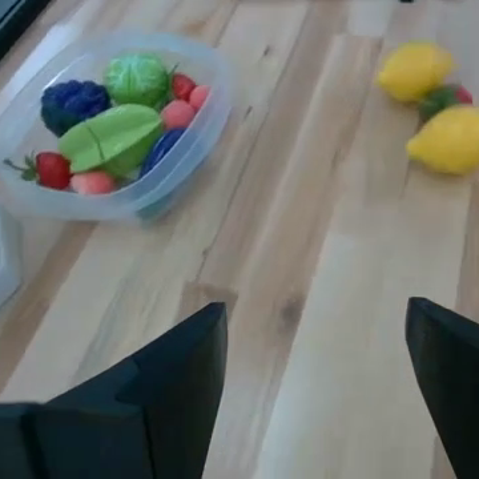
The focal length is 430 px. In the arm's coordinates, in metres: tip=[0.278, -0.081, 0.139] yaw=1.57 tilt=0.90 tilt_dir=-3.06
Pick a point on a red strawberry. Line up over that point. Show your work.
Red strawberry: pixel (182, 81)
Going straight down, the gripper lands at: (325, 420)
Error right in the picture: about -0.097 m
Error up in the picture: about 0.251 m
Picture right, in the arm's axes = (cos(yaw), sin(yaw)) = (cos(1.57), sin(1.57)) = (0.001, 1.000)
Picture up, in the arm's axes = (-sin(yaw), cos(yaw)) = (-1.000, 0.001)
Move = error right * picture right + error up * picture up = -0.097 * (0.001, 1.000) + 0.251 * (-1.000, 0.001) = (-0.251, -0.097) m
Goal = tip + move = (0.278, -0.081) + (-0.251, -0.097) = (0.027, -0.178) m
Length of the move = sqrt((-0.251)^2 + (-0.097)^2) = 0.269 m
Already lined up (within 0.02 m)? 0.269 >= 0.02, so no
